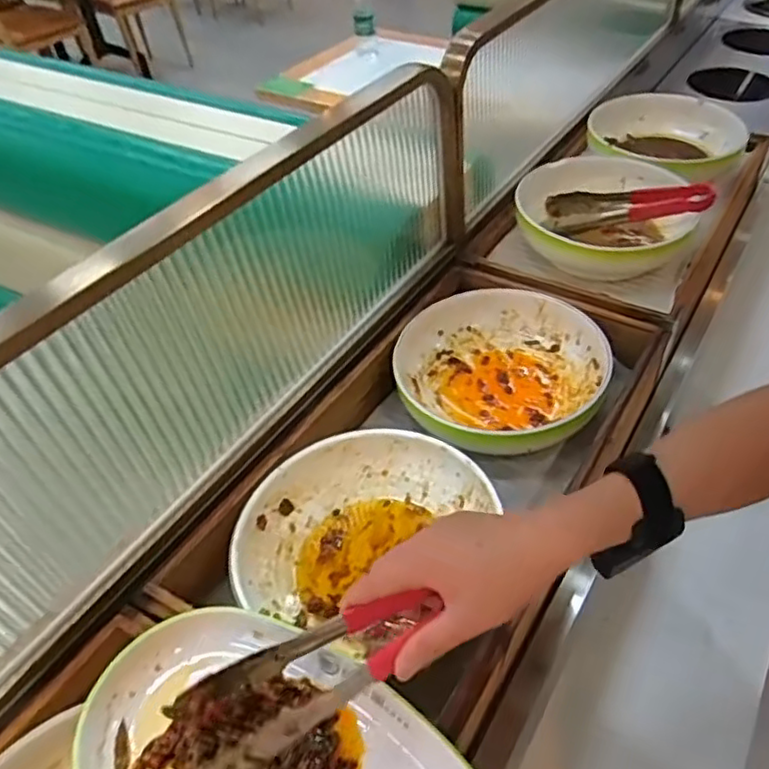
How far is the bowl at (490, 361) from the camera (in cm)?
77.7
